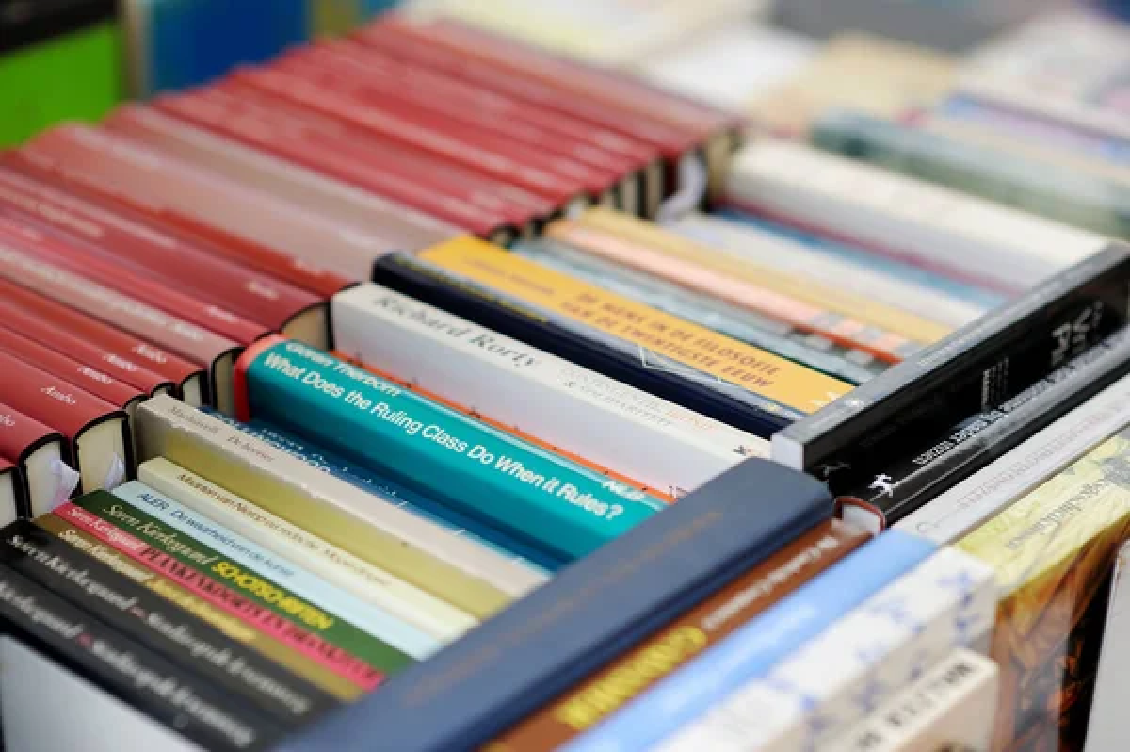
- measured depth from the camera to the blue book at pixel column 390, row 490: 97.9 cm
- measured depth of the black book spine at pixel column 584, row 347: 102.5 cm
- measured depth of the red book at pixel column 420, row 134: 124.1 cm
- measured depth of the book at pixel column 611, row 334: 103.3 cm
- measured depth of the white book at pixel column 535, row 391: 99.7 cm
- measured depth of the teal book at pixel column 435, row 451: 96.8 cm
